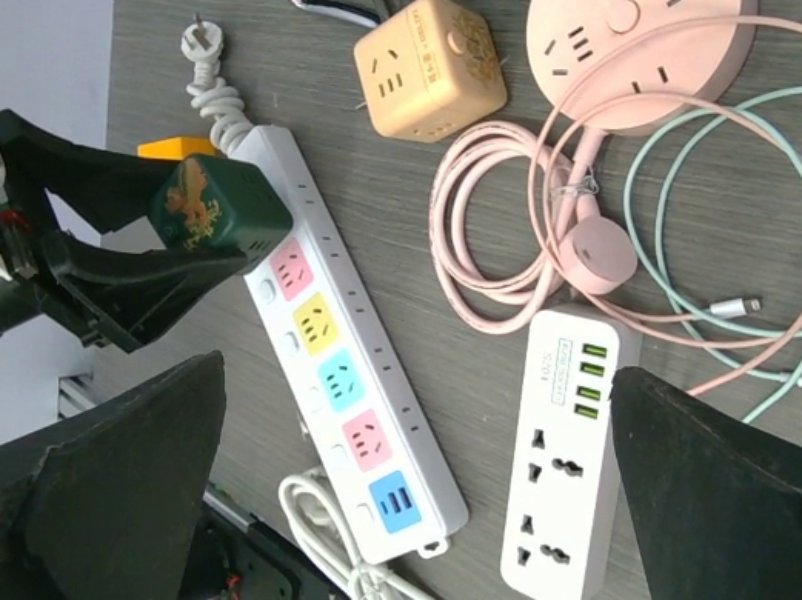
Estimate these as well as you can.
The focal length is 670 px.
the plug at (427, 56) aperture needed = 7.5 cm
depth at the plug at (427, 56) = 33.3 cm
